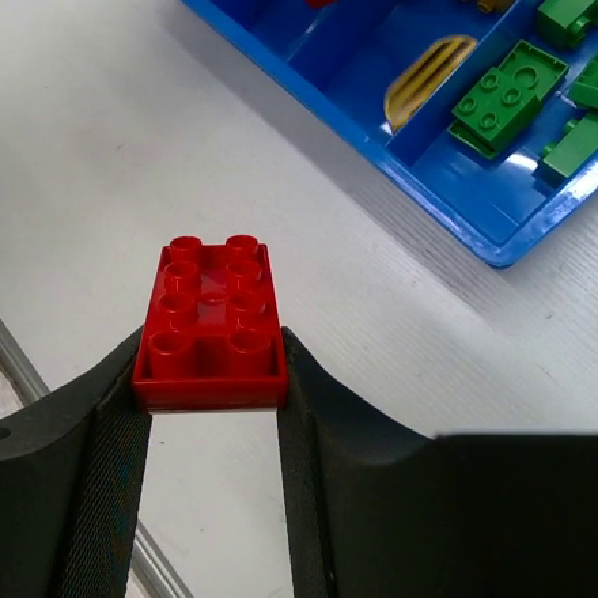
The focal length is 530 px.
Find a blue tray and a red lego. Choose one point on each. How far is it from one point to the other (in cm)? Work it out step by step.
Blue tray: pixel (337, 55), depth ≈ 34.3 cm
Red lego: pixel (209, 354), depth ≈ 11.7 cm
Gap across the image ≈ 17.6 cm
Depth gap = 34.3 - 11.7 = 22.6 cm
Distance = √(gap across the image² + depth gap²) = √(17.6² + 22.6²) = 28.6 cm
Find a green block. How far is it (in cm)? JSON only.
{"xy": [579, 6], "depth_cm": 27.2}
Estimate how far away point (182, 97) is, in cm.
42.6
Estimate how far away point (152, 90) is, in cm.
44.0
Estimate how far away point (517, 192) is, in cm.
30.8
